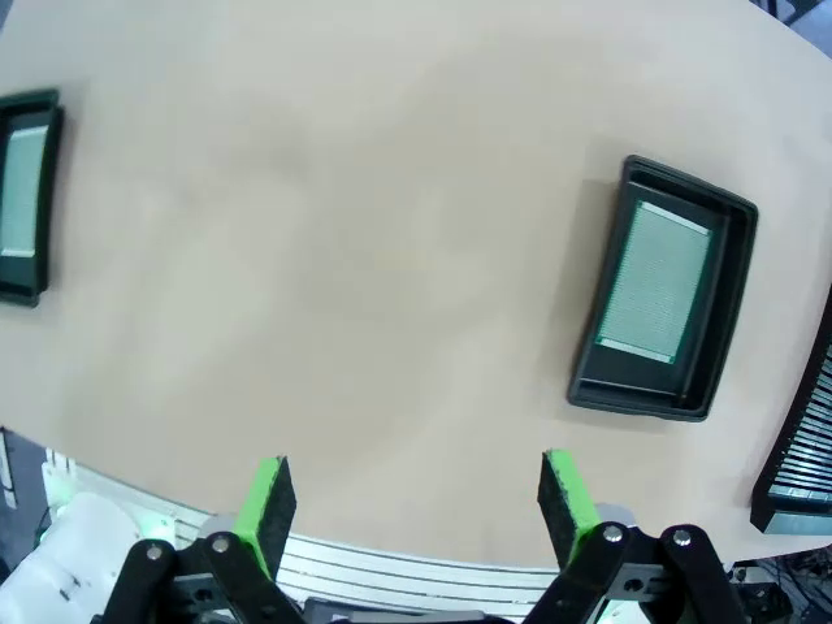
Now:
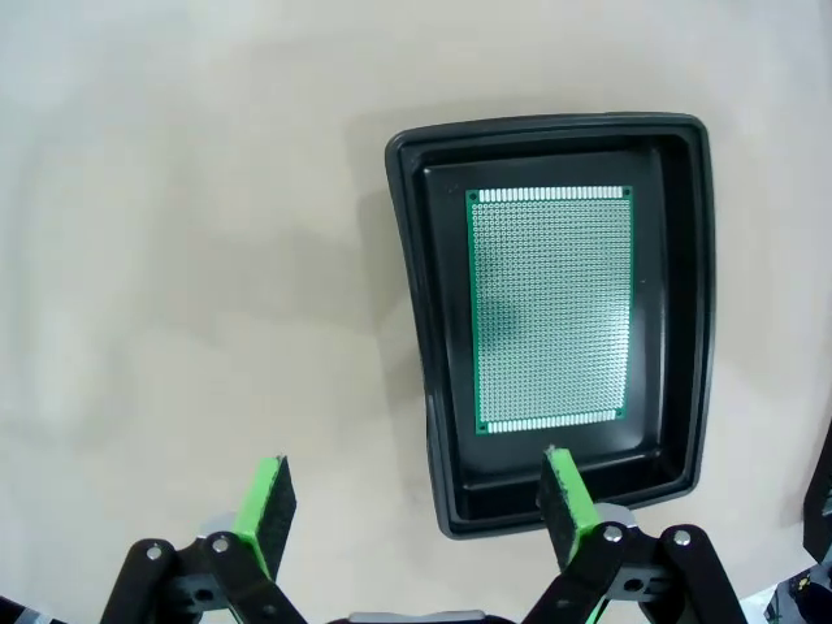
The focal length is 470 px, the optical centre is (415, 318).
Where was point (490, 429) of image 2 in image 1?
[603, 343]
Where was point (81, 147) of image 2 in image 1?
[410, 57]
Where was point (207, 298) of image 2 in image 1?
[469, 195]
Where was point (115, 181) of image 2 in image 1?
[432, 93]
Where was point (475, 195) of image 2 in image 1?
[641, 203]
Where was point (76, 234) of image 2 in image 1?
[379, 110]
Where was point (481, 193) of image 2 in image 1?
[645, 203]
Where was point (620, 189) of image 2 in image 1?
[706, 230]
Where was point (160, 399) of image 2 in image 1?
[393, 250]
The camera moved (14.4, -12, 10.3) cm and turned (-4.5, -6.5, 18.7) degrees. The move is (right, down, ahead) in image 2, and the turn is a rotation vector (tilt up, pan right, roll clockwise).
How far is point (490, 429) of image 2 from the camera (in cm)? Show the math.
Match in image 1: (603, 343)
Lens distortion: too large to triangulate
Depth ~ 23.2 cm
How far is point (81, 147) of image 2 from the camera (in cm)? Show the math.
Match in image 1: (410, 57)
Lens distortion: too large to triangulate
Depth ~ 19.6 cm
